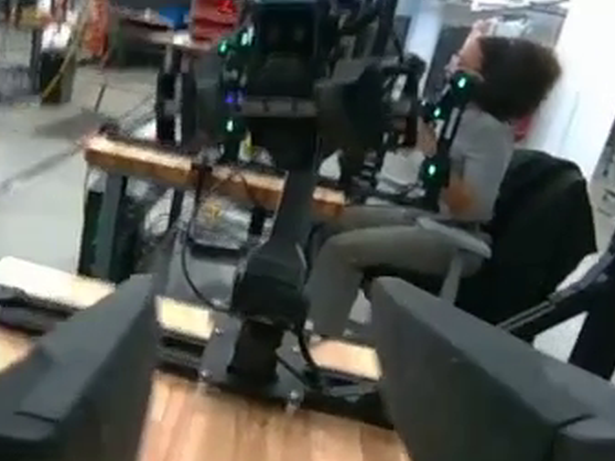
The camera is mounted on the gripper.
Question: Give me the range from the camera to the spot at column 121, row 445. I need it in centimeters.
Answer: ~8.0 centimeters

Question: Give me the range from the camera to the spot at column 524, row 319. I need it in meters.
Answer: ~0.694 meters

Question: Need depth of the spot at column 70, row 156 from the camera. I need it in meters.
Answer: ~4.356 meters

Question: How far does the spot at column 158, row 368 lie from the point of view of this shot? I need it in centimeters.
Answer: ~71.2 centimeters

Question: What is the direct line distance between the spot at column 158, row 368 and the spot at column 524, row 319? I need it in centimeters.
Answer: ~42.3 centimeters

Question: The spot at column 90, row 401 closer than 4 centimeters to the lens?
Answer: no

